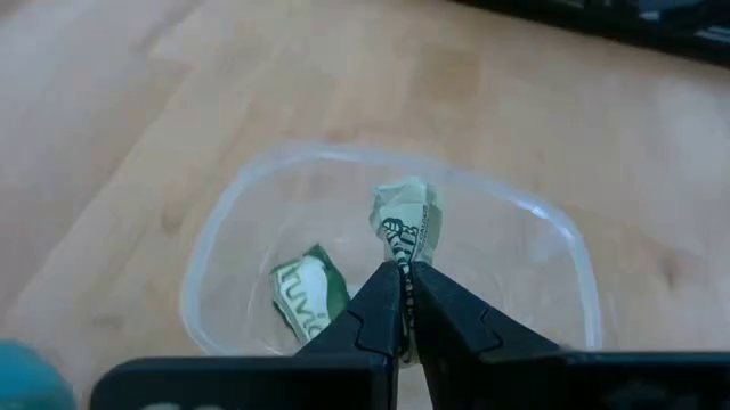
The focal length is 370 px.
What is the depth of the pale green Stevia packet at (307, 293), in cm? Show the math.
Physical size ≈ 3.0 cm
Endpoints: (279, 312), (339, 273)
Apparent size = sqrt((339 - 279)^2 + (312 - 273)^2) = 72 px
Distance from the camera = focal length * physical size / apparent size = 370 * 3.0 / 72 = 15.4 cm
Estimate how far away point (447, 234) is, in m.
0.194
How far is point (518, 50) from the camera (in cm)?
29.9
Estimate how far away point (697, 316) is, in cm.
18.9
